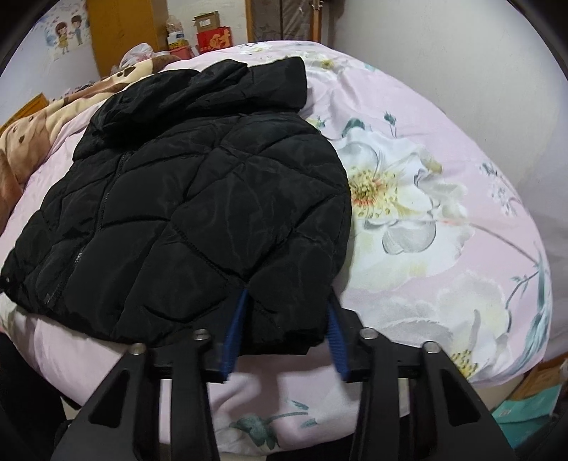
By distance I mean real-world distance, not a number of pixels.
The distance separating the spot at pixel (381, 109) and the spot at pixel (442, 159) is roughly 14.0 cm.
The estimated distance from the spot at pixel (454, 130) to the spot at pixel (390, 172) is 21.1 cm.
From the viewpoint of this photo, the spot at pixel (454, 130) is 24.7 cm away.
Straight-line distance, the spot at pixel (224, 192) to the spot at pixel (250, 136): 8.8 cm.
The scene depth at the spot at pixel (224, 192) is 16.7 cm.
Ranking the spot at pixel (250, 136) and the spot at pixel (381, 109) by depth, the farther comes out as the spot at pixel (381, 109).
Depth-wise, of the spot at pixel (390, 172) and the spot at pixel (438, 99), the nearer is the spot at pixel (390, 172).
